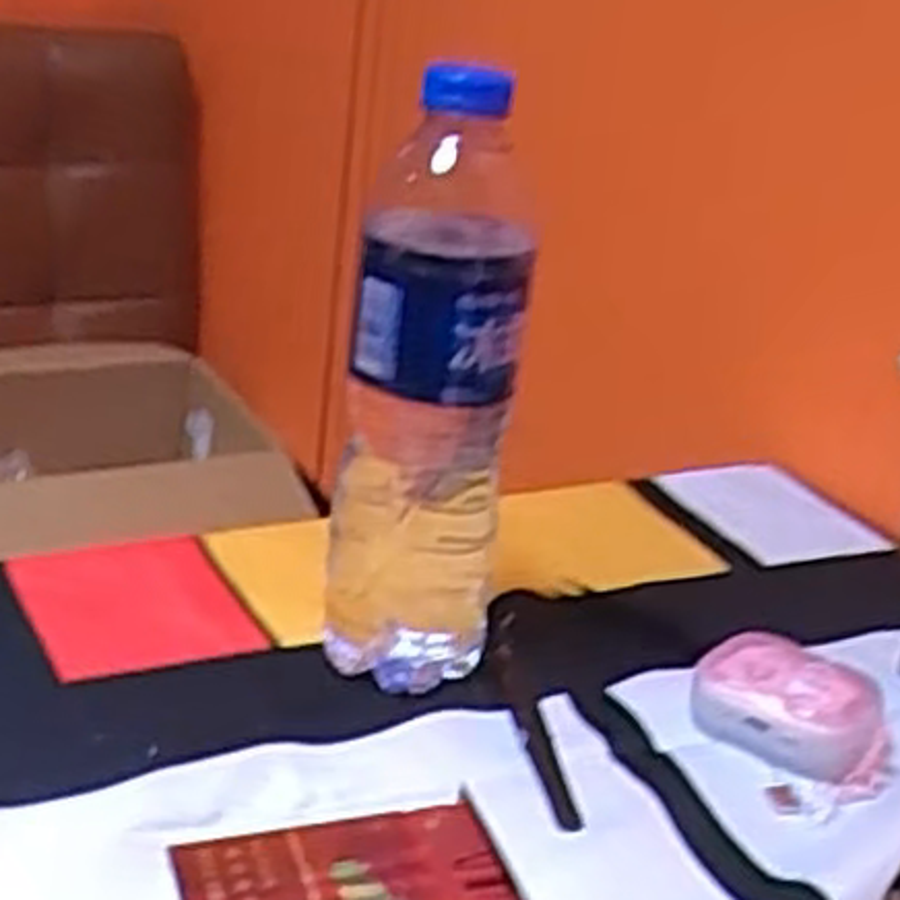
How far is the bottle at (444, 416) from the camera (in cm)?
53.7
